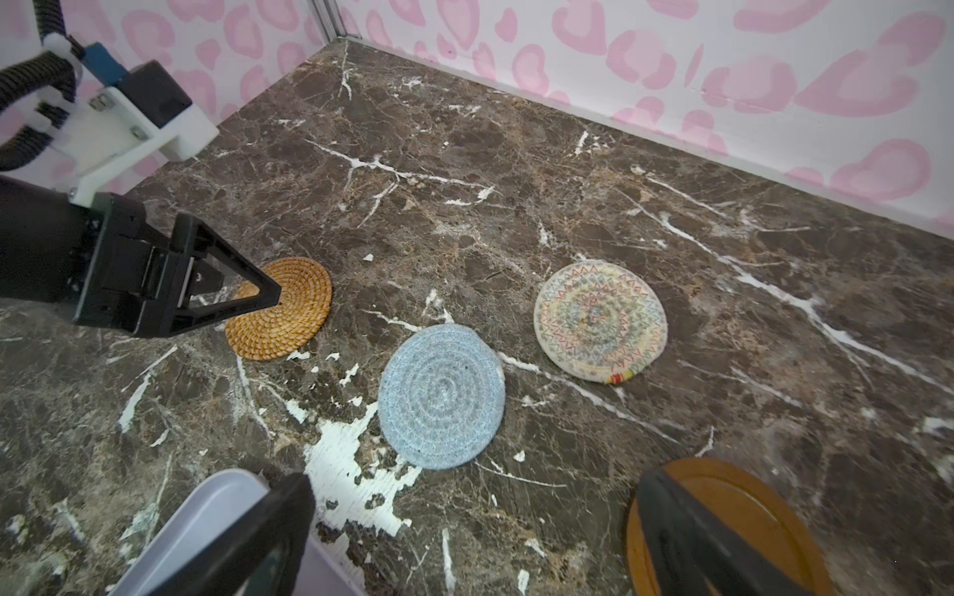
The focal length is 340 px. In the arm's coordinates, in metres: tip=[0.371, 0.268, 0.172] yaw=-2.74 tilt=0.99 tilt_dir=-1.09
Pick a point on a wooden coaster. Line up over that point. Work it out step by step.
Wooden coaster: pixel (266, 334)
Going straight down, the gripper lands at: (499, 497)
Gap right in the picture ≈ -0.213 m
Gap up in the picture ≈ 0.128 m
Picture right, in the arm's axes = (cos(yaw), sin(yaw)) = (cos(-2.74), sin(-2.74)) = (-0.920, -0.391)
Picture up, in the arm's axes = (-sin(yaw), cos(yaw)) = (0.391, -0.920)
Move = gap right × picture right + gap up × picture up = -0.213 × (-0.920, -0.391) + 0.128 × (0.391, -0.920) = (0.246, -0.034) m
Goal = tip + move = (0.371, 0.268) + (0.246, -0.034) = (0.617, 0.234) m
Distance to move = √(0.246² + (-0.034)²) = 0.248 m
Lined up before the move (within 0.02 m)? 0.248 ≥ 0.02, so no
